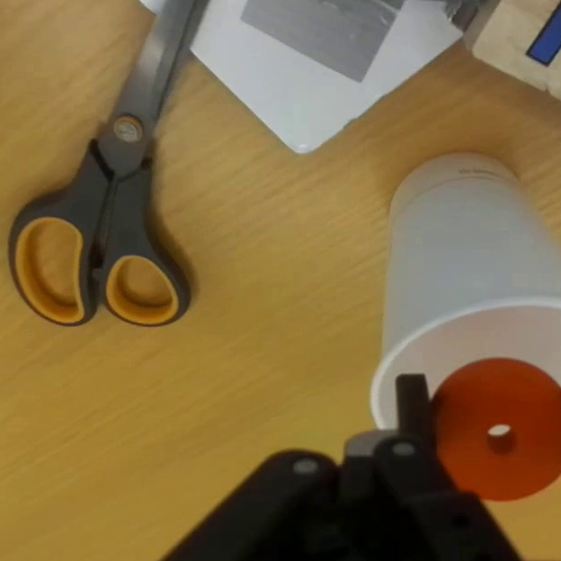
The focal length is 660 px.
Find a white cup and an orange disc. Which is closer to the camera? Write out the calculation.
White cup: pixel (470, 242), depth ≈ 21.1 cm
Orange disc: pixel (504, 476), depth ≈ 16.9 cm
Compare the depths: 16.9 < 21.1
Closer to the camera: orange disc
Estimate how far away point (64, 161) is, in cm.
26.8
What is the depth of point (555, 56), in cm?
22.4
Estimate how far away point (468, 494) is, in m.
0.104
